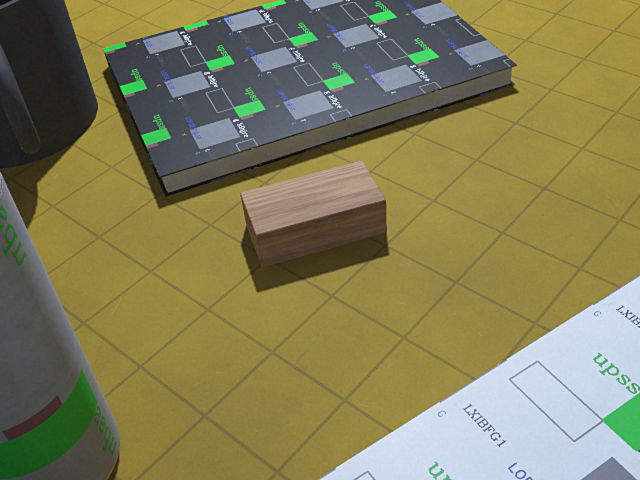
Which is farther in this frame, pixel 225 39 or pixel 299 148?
pixel 225 39

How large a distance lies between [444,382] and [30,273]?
0.537 ft

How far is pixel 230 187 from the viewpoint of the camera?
406 millimetres

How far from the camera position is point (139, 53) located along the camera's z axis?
0.483 m

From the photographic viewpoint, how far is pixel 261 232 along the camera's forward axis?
1.144 ft

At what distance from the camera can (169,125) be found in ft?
1.397

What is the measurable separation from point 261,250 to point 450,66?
17.1cm

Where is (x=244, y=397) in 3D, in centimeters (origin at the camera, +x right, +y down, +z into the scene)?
(-3.0, 6.2, 31.2)

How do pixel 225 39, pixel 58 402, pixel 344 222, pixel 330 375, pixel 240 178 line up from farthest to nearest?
pixel 225 39, pixel 240 178, pixel 344 222, pixel 330 375, pixel 58 402

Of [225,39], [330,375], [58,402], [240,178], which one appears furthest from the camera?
[225,39]

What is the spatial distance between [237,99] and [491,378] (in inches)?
9.13

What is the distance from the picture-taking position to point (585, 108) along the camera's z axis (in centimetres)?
43.1

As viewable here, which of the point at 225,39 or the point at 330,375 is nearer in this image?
the point at 330,375

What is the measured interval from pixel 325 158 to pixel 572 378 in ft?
0.622

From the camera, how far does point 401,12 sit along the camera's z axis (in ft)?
1.624

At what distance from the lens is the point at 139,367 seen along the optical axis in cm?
32.6

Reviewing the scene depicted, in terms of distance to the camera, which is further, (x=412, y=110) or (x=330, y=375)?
(x=412, y=110)

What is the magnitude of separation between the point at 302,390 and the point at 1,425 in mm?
117

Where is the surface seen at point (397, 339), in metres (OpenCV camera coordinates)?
(0.032, 0.041, 0.327)

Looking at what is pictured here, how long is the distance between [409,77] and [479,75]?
3.9cm

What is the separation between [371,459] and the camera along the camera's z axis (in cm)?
25.8

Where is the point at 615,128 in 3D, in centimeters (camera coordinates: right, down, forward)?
(15.7, -5.9, 41.7)

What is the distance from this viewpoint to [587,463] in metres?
0.251
